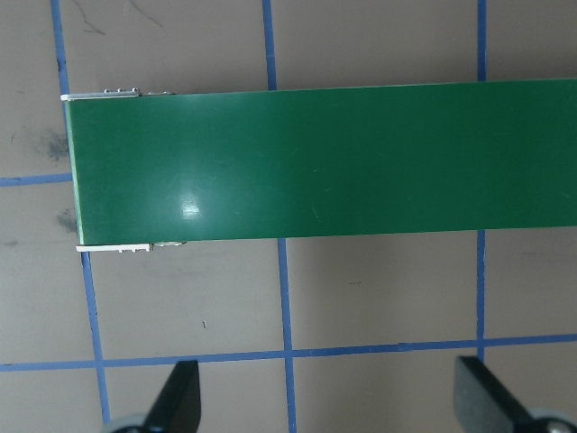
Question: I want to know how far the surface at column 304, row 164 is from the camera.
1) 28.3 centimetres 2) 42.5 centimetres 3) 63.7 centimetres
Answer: 2

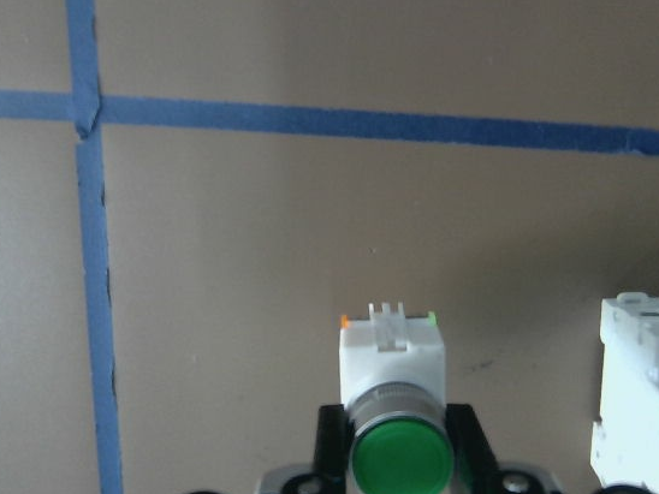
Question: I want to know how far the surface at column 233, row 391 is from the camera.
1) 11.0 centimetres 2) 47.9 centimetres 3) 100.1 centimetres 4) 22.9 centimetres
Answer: 4

